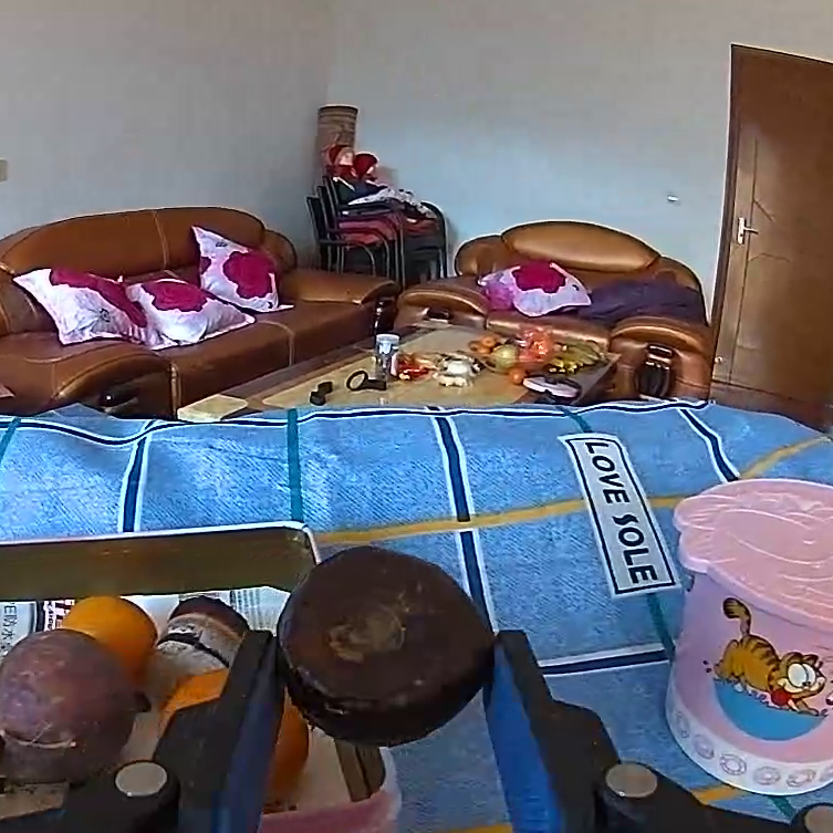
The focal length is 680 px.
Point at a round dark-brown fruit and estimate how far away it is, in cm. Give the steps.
Location: (388, 646)
Edge pixels: (301, 712), (455, 581)
Apparent size = √((455 - 301)² + (712 - 581)²) = 202 px
Actual size ≈ 3.5 cm
Depth = focal length × actual size / apparent size = 680 × 3.5 / 202 = 11.8 cm
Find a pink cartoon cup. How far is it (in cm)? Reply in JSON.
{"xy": [803, 639], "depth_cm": 16.7}
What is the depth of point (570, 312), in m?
3.169
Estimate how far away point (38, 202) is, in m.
2.460
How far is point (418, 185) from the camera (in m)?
4.102
